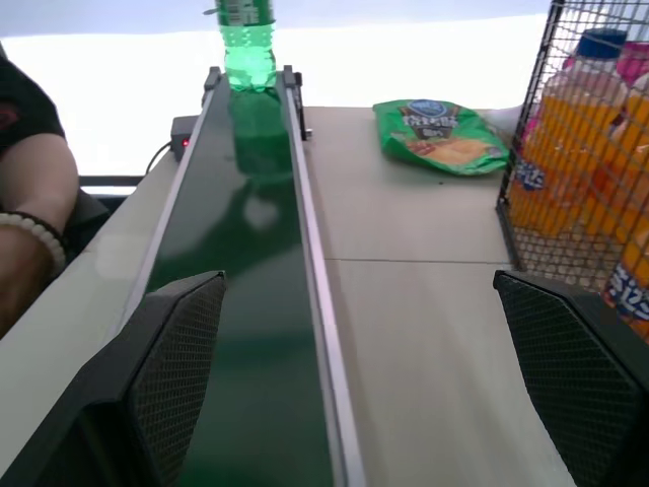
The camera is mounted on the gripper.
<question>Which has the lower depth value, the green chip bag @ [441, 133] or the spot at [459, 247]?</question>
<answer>spot at [459, 247]</answer>
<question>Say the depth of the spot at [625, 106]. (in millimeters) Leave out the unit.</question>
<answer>259</answer>
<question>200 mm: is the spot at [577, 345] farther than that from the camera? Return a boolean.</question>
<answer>false</answer>
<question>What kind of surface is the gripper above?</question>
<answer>A light tabletop with a dark green conveyor belt.</answer>
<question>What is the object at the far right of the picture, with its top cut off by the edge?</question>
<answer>It is a black wire mesh basket holding bottles of an orange drink.</answer>
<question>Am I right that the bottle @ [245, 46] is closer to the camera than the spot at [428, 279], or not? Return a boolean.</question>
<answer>false</answer>
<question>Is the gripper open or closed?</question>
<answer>It is open.</answer>
